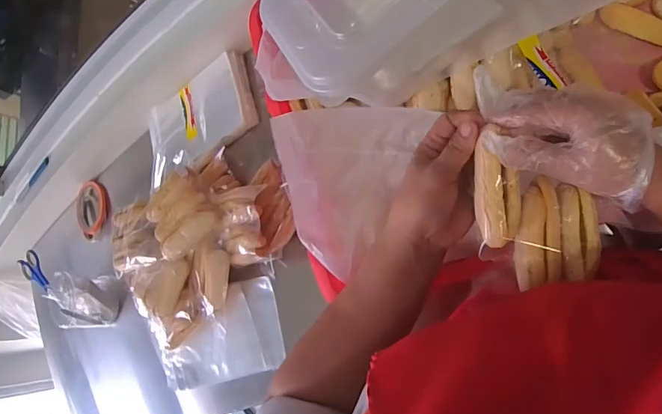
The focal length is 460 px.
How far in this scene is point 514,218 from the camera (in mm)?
314

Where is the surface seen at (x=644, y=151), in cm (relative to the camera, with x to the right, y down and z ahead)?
(20.3, -3.9, 24.8)

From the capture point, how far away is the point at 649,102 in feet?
1.26

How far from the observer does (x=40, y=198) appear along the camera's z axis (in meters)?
0.87

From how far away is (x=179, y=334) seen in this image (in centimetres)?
64.7

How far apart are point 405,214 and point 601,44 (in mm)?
324

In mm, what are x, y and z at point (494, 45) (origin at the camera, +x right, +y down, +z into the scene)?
(165, -172, 439)

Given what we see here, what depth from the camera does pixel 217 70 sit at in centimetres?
66.8

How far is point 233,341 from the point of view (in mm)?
645

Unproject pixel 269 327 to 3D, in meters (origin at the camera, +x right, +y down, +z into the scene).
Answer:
(-0.090, 0.164, 0.622)

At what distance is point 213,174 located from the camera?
25.62 inches

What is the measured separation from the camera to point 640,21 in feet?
1.34

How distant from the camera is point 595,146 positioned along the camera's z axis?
0.26 meters
